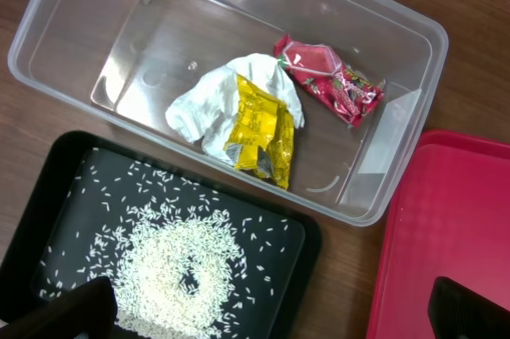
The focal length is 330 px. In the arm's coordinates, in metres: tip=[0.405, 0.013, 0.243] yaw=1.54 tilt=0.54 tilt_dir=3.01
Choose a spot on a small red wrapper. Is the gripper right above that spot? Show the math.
Small red wrapper: pixel (342, 89)
Going straight down, the gripper lands at: (258, 228)
Error right in the picture ≈ 0.083 m
Error up in the picture ≈ 0.144 m
Picture right, in the arm's axes = (cos(yaw), sin(yaw)) = (cos(1.54), sin(1.54)) = (0.031, 1.000)
Picture up, in the arm's axes = (-sin(yaw), cos(yaw)) = (-1.000, 0.031)
Move = error right × picture right + error up × picture up = 0.083 × (0.031, 1.000) + 0.144 × (-1.000, 0.031) = (-0.141, 0.087) m
Goal = tip + move = (0.405, 0.013) + (-0.141, 0.087) = (0.264, 0.100) m
Length of the move = √((-0.141)² + 0.087²) = 0.166 m
Lined up (within 0.02 m)? 0.166 ≥ 0.02, so no
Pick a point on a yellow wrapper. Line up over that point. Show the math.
Yellow wrapper: pixel (258, 147)
Going straight down, the gripper lands at: (258, 228)
Error right in the picture ≈ -0.002 m
Error up in the picture ≈ 0.079 m
Picture right, in the arm's axes = (cos(yaw), sin(yaw)) = (cos(1.54), sin(1.54)) = (0.031, 1.000)
Picture up, in the arm's axes = (-sin(yaw), cos(yaw)) = (-1.000, 0.031)
Move = error right × picture right + error up × picture up = -0.002 × (0.031, 1.000) + 0.079 × (-1.000, 0.031) = (-0.079, 0.000) m
Goal = tip + move = (0.405, 0.013) + (-0.079, 0.000) = (0.326, 0.013) m
Length of the move = √((-0.079)² + 0.000²) = 0.079 m
Lined up to begin with (within 0.02 m)? 0.079 ≥ 0.02, so no
